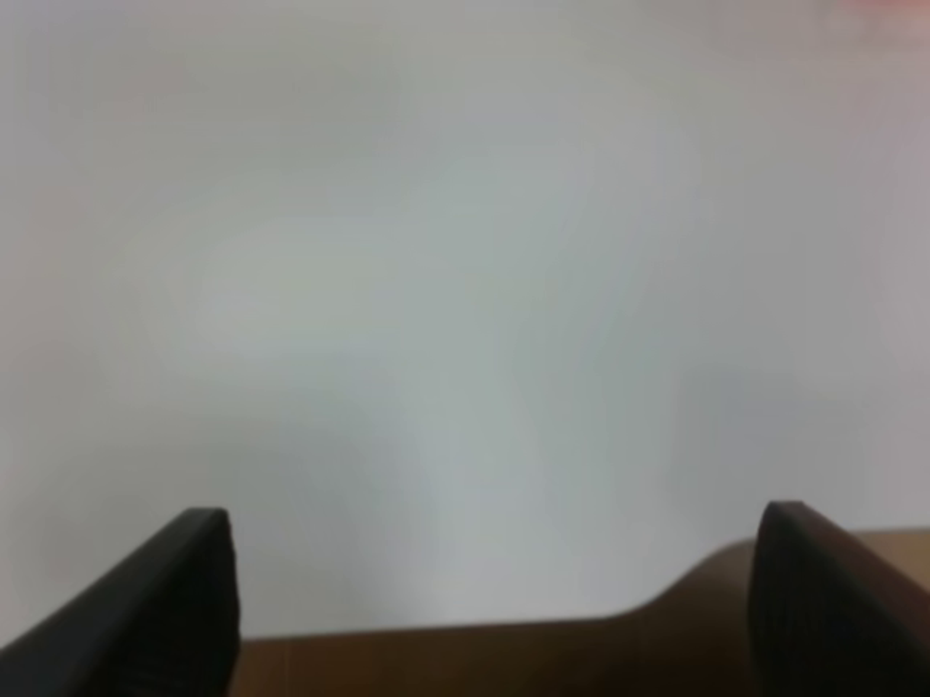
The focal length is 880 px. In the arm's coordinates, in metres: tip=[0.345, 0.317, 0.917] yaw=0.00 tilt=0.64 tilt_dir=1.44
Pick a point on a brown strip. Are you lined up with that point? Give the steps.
Brown strip: pixel (480, 661)
Spot straight below the gripper: (427, 561)
Error right in the picture ≈ 0.019 m
Error up in the picture ≈ -0.034 m
Picture right, in the arm's axes = (cos(yaw), sin(yaw)) = (cos(0.00), sin(0.00)) = (1.000, 0.000)
Picture up, in the arm's axes = (-sin(yaw), cos(yaw)) = (0.000, 1.000)
Move = error right × picture right + error up × picture up = 0.019 × (1.000, 0.000) + (-0.034) × (0.000, 1.000) = (0.019, -0.034) m
Target = tip + move = (0.345, 0.317) + (0.019, -0.034) = (0.364, 0.283) m
Length of the move = √(0.019² + (-0.034)²) = 0.039 m
Lined up (within 0.02 m)? 0.039 ≥ 0.02, so no
